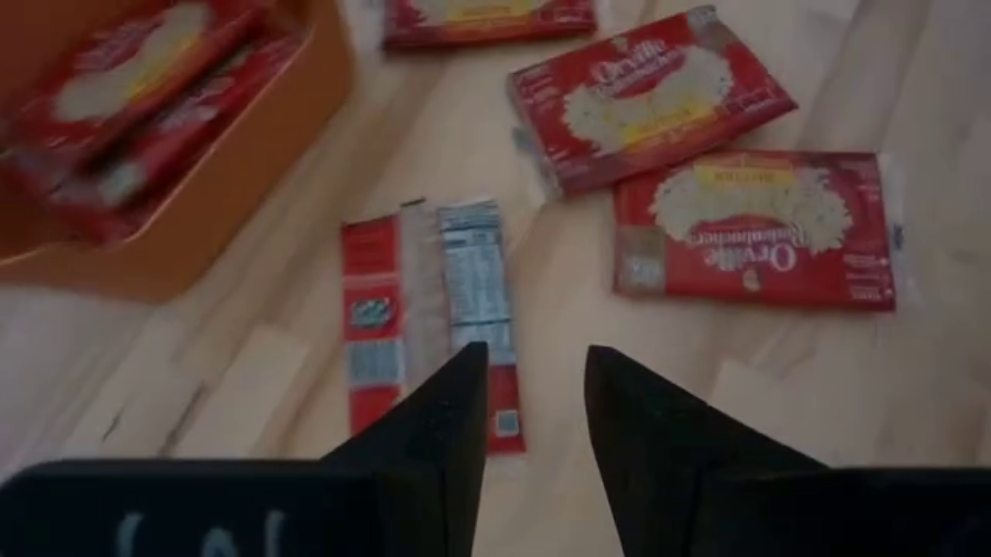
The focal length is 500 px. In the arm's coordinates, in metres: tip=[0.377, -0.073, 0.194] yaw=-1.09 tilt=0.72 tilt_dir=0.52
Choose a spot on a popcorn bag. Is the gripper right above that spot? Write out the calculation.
Popcorn bag: at (627, 105)
Spot straight below the gripper: (530, 438)
Error right in the image ≈ 0.069 m
Error up in the image ≈ 0.211 m
Image right, in the arm's axes = (cos(yaw), sin(yaw)) = (cos(-1.09), sin(-1.09)) = (0.462, -0.887)
Image up, in the arm's axes = (-sin(yaw), cos(yaw)) = (0.887, 0.462)
Move = error right * image right + error up * image up = 0.069 * (0.462, -0.887) + 0.211 * (0.887, 0.462) = (0.219, 0.036) m
New position = tip + move = (0.377, -0.073) + (0.219, 0.036) = (0.596, -0.037) m
Length of the move = sqrt(0.219^2 + 0.036^2) = 0.222 m
Lined up (within 0.02 m)? 0.222 >= 0.02, so no
